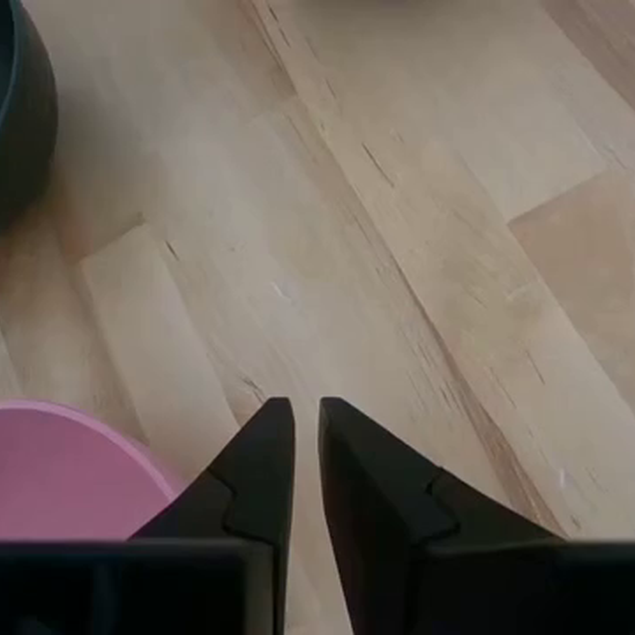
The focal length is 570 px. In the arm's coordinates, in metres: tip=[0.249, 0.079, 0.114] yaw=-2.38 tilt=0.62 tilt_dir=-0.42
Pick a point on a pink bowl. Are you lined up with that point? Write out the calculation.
Pink bowl: at (22, 473)
Where the gripper would land if it went straight down: (367, 430)
Gap right in the picture ≈ -0.134 m
Gap up in the picture ≈ -0.017 m
Picture right, in the arm's axes = (cos(yaw), sin(yaw)) = (cos(-2.38), sin(-2.38)) = (-0.724, -0.690)
Picture up, in the arm's axes = (-sin(yaw), cos(yaw)) = (0.690, -0.724)
Move = gap right · picture right + gap up · picture up = -0.134 · (-0.724, -0.690) + (-0.017) · (0.690, -0.724) = (0.085, 0.105) m
Goal = tip + move = (0.249, 0.079) + (0.085, 0.105) = (0.334, 0.184) m
Length of the move = √(0.085² + 0.105²) = 0.135 m
Lined up (within 0.02 m)? 0.135 ≥ 0.02, so no
